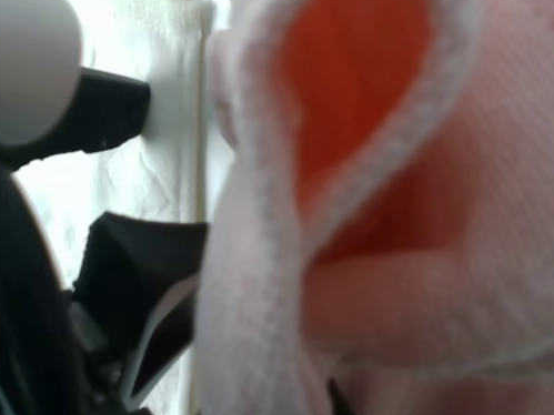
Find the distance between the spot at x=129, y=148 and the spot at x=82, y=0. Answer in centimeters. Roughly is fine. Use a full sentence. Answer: Going straight from the spot at x=129, y=148 to the spot at x=82, y=0 covers 6 centimetres.
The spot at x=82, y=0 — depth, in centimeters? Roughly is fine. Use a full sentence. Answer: The distance from the camera to the spot at x=82, y=0 is 25 centimetres.
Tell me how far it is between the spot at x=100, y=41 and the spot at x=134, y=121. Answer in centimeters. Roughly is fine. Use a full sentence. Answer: The 3D distance between the spot at x=100, y=41 and the spot at x=134, y=121 comes to 4 centimetres.
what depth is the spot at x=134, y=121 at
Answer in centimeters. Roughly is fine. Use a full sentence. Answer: The spot at x=134, y=121 sits 24 centimetres from the camera.
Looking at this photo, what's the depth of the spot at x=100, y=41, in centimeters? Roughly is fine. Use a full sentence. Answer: From where the picture was taken, the spot at x=100, y=41 is about 25 centimetres away.
